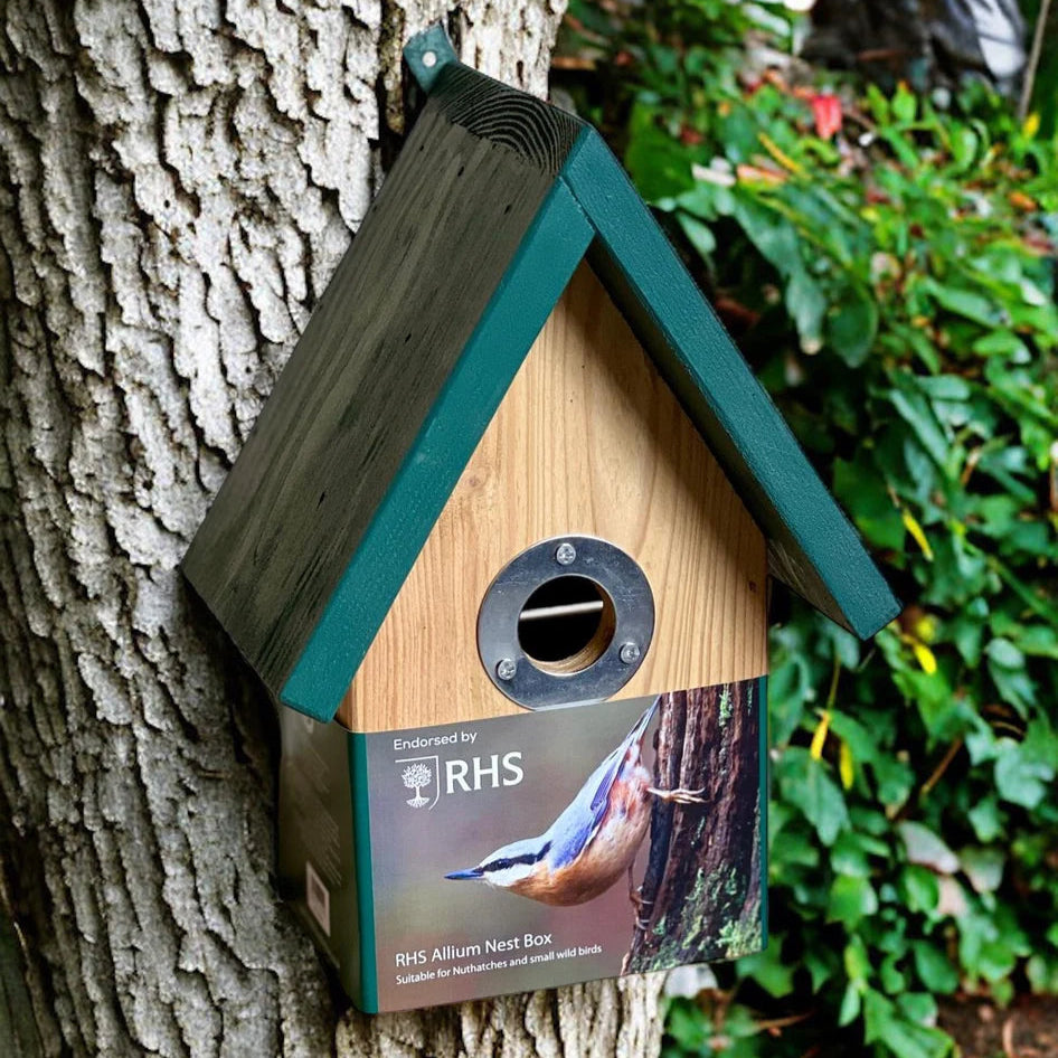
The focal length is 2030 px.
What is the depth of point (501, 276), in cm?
61.2
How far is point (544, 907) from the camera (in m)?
0.694
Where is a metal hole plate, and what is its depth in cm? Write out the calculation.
Location: (516, 598)
Edge pixels: (489, 677), (639, 567)
Span in pixels = √((639 − 489)² + (677 − 567)²) = 186 px
Physical span ≈ 6.2 cm
Depth = focal length × physical span ÷ span in pixels = 2030 × 6.2 ÷ 186 = 67.7 cm
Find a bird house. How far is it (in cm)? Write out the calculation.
Location: (519, 573)
Edge pixels: (506, 90), (526, 989)
Span in pixels = √((526 − 506)² + (989 − 90)²) = 899 px
Physical span ≈ 29.9 cm
Depth = focal length × physical span ÷ span in pixels = 2030 × 29.9 ÷ 899 = 67.5 cm
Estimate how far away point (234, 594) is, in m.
0.699
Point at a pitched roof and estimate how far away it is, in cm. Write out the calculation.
Location: (452, 380)
Edge pixels: (189, 576), (670, 252)
Span in pixels = √((670 − 189)² + (576 − 252)²) = 580 px
Physical span ≈ 18.6 cm
Depth = focal length × physical span ÷ span in pixels = 2030 × 18.6 ÷ 580 = 65.1 cm
